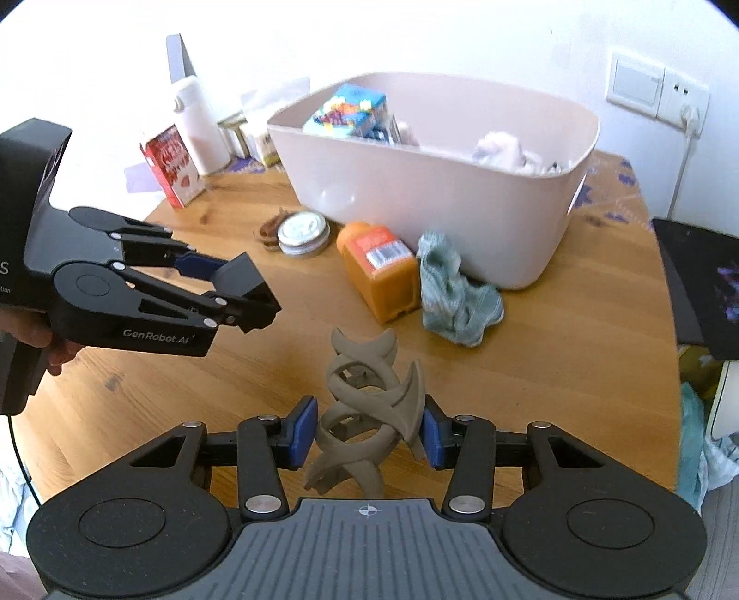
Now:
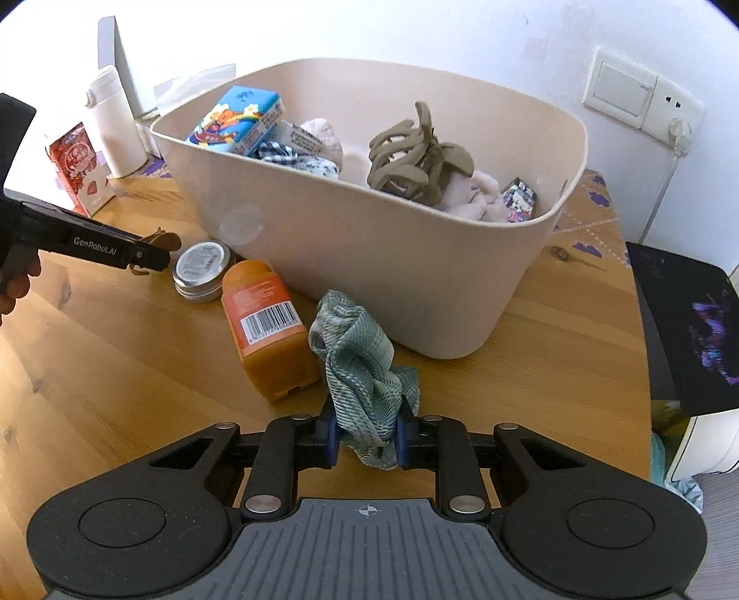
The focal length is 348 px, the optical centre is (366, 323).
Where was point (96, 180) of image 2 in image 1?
[189, 175]
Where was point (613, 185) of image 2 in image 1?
[637, 167]
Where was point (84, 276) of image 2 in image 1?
hidden
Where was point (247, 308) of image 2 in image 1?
[370, 246]
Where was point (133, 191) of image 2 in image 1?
[225, 184]
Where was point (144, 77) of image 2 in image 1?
[215, 89]
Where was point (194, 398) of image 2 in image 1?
[315, 327]
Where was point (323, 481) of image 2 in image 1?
[427, 376]
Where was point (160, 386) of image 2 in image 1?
[283, 321]
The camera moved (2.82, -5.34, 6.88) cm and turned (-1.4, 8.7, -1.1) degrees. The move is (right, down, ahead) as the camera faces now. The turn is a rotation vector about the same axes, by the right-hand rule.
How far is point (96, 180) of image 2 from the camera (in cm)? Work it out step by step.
Match in image 1: (189, 175)
Lens distortion: too large to triangulate
Depth by eye ≈ 33.0 cm
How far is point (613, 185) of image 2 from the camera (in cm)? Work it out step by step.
Match in image 1: (637, 167)
Lens distortion: too large to triangulate
Depth by eye ≈ 37.2 cm
